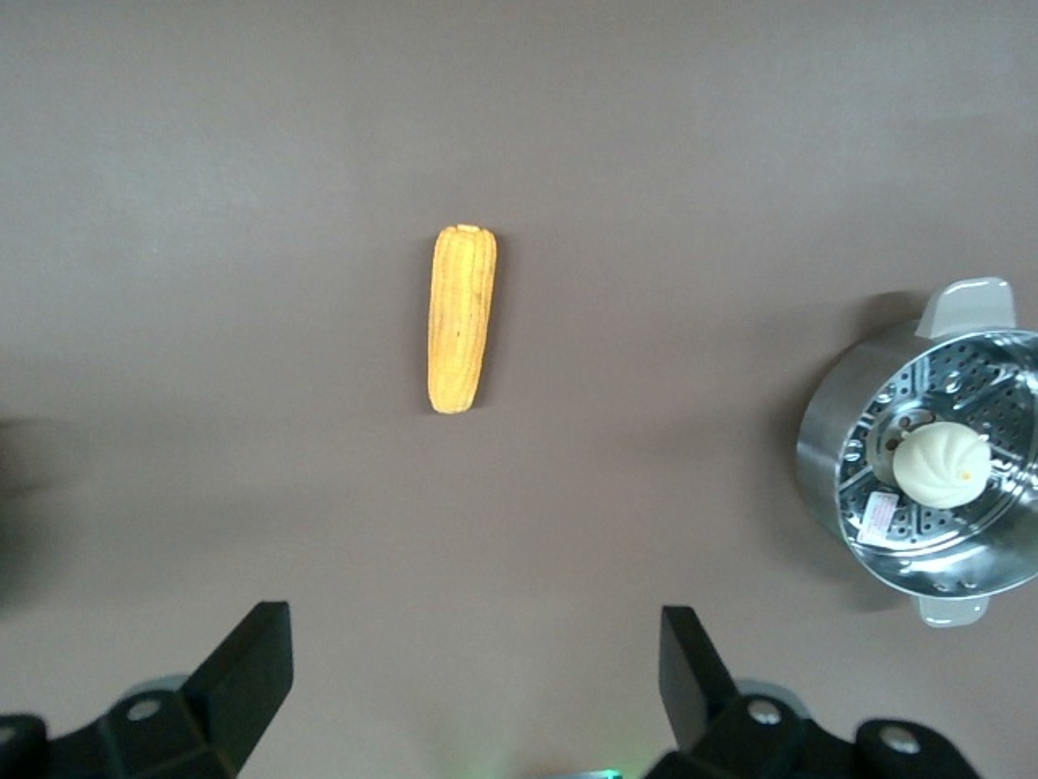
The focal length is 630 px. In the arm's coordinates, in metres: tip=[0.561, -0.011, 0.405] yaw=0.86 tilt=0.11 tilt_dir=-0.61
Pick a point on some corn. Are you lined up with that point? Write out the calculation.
Corn: pixel (466, 250)
Spot straight below the gripper: (501, 358)
Gap right in the picture ≈ -0.026 m
Gap up in the picture ≈ 0.094 m
Picture right, in the arm's axes = (cos(yaw), sin(yaw)) = (cos(0.86), sin(0.86)) = (0.652, 0.758)
Picture up, in the arm's axes = (-sin(yaw), cos(yaw)) = (-0.758, 0.652)
Move = gap right × picture right + gap up × picture up = -0.026 × (0.652, 0.758) + 0.094 × (-0.758, 0.652) = (-0.088, 0.042) m
Goal = tip + move = (0.561, -0.011) + (-0.088, 0.042) = (0.473, 0.031) m
Length of the move = √((-0.088)² + 0.042²) = 0.098 m
Lined up (within 0.02 m)? 0.098 ≥ 0.02, so no
